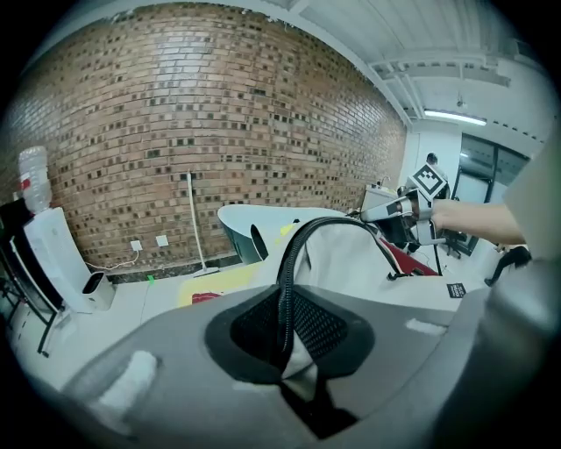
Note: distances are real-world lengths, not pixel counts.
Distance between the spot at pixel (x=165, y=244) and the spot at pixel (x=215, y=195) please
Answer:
They're about 59.0 centimeters apart.
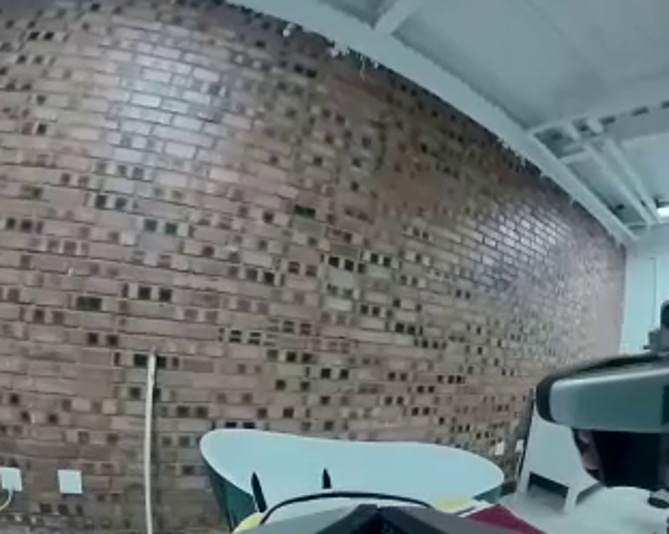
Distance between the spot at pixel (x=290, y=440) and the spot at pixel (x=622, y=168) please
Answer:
They're about 296.8 centimeters apart.
